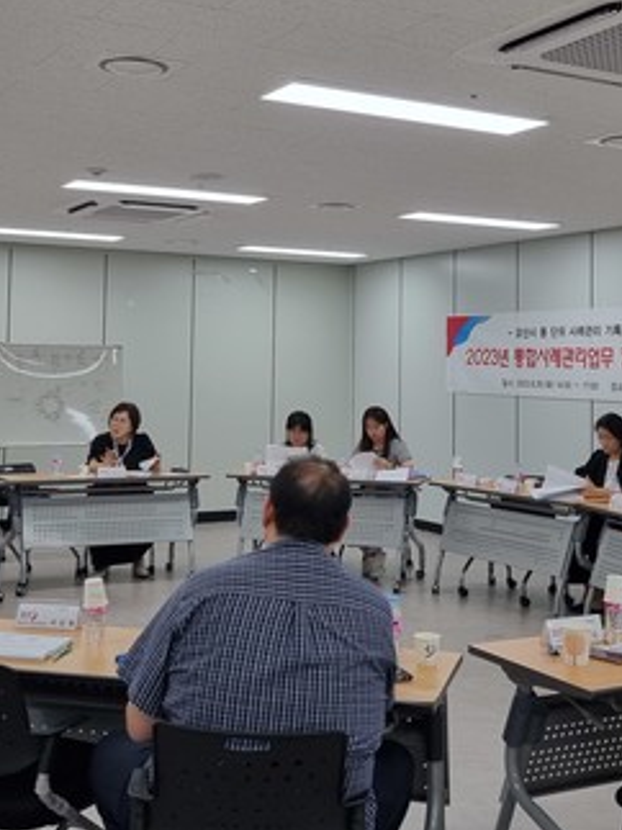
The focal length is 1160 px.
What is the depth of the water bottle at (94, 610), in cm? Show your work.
Endpoints: (96, 574), (92, 647)
Actual span ≈ 20.2 cm
Apparent span = sqrt((96 - 92)^2 + (647 - 574)^2) = 73 px
Distance = focal length * actual span / apparent span = 1160 * 20.2 / 73 = 321.0 cm
